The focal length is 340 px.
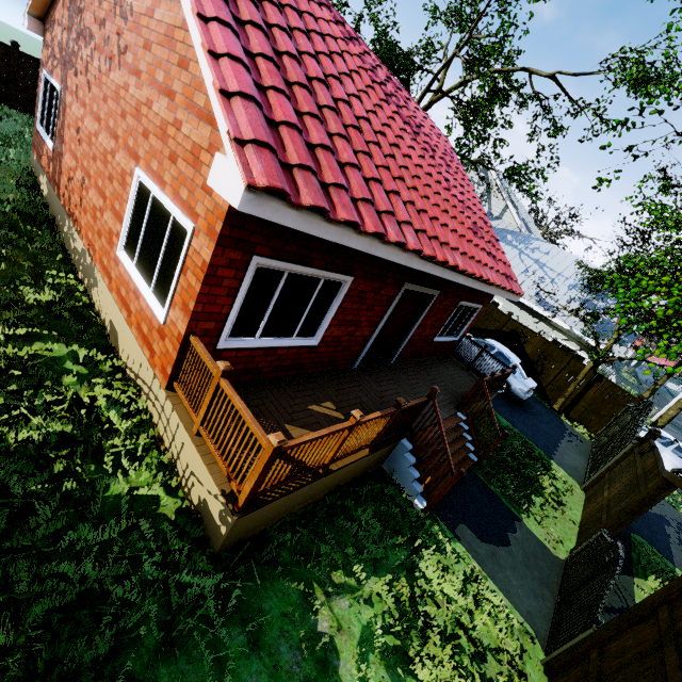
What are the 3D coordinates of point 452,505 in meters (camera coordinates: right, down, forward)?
(2.16, 3.20, 6.62)

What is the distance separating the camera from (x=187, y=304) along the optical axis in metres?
4.12

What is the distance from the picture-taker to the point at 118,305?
5.52 m

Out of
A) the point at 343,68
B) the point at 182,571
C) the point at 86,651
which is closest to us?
the point at 86,651

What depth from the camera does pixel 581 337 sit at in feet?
55.1

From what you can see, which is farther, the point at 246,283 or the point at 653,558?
the point at 653,558

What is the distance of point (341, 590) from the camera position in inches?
165

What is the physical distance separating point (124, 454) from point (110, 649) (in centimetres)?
203

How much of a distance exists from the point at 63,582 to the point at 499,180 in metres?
26.3

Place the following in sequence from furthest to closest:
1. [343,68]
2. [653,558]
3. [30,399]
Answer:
[653,558]
[343,68]
[30,399]

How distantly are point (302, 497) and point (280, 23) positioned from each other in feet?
20.5

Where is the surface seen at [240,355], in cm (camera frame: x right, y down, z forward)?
(-150, 21, 507)

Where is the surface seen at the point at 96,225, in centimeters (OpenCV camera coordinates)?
(-441, -209, 615)

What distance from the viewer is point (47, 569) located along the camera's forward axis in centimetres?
309

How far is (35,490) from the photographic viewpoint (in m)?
3.55

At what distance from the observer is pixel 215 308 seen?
4.25 metres

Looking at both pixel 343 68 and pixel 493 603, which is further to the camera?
pixel 343 68

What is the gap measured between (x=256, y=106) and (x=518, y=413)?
1323 cm

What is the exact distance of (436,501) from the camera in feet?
19.3

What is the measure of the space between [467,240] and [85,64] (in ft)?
27.6

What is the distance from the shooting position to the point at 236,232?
379cm

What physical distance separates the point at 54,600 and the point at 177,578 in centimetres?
97

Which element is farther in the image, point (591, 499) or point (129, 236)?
point (591, 499)
